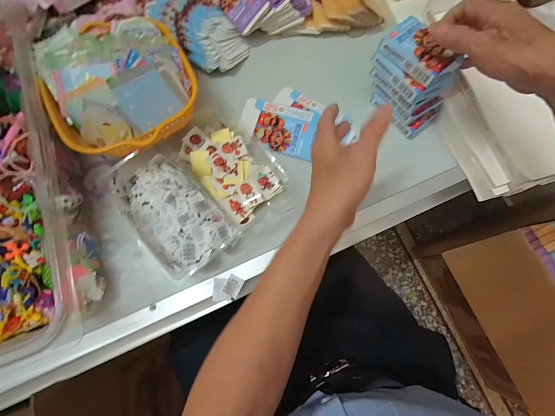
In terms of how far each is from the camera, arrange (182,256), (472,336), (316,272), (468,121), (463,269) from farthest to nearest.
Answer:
(472,336)
(463,269)
(468,121)
(182,256)
(316,272)

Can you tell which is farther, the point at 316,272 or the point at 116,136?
the point at 116,136

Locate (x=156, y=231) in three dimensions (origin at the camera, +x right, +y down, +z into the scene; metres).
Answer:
(-0.166, 0.033, 0.367)

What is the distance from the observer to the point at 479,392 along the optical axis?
38.90 inches

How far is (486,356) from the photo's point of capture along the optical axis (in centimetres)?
90.0

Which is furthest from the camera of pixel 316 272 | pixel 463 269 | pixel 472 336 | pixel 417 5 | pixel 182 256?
pixel 472 336

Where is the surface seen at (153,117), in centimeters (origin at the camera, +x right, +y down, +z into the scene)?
(-18.0, -13.1, 38.9)

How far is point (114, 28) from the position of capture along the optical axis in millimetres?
398

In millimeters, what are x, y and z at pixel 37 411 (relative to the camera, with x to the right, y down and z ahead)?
(-329, 279, 367)

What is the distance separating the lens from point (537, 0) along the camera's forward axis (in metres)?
0.520

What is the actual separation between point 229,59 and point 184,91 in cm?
12.5

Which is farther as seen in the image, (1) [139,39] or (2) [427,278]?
(2) [427,278]

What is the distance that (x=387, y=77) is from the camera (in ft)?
1.299

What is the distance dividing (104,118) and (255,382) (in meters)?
0.383

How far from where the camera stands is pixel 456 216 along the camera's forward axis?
1.130 m

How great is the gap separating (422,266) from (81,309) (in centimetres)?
110.7

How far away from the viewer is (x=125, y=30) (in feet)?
1.303

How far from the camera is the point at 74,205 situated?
371mm

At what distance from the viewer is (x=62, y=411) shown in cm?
40.8

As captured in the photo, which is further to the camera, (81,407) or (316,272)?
(81,407)

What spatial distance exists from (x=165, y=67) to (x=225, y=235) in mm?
251

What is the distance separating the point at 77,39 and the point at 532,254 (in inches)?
36.54

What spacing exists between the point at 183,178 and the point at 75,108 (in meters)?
0.169
